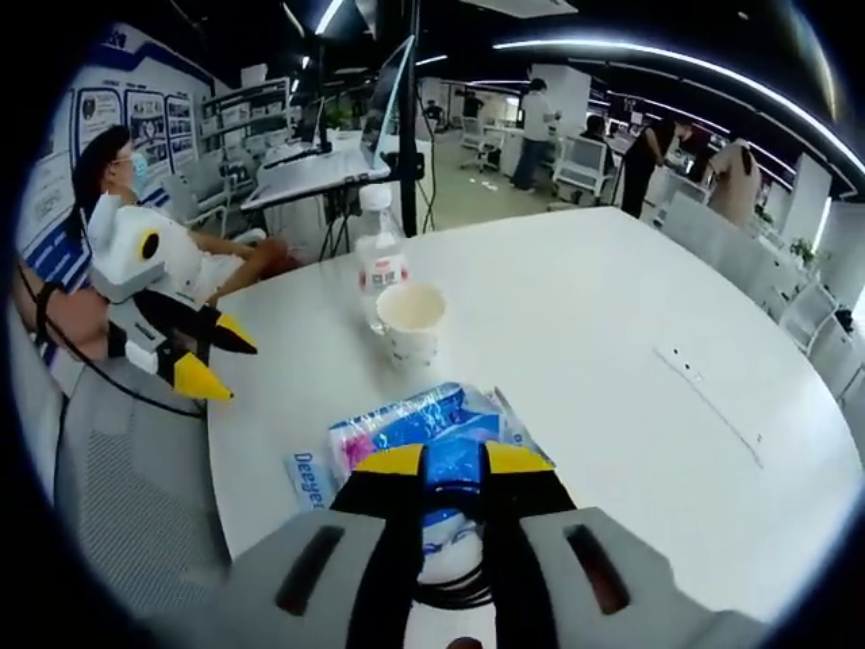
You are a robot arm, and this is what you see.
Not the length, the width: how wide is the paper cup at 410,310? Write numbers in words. Two inches.
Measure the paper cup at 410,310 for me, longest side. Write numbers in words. Four inches.
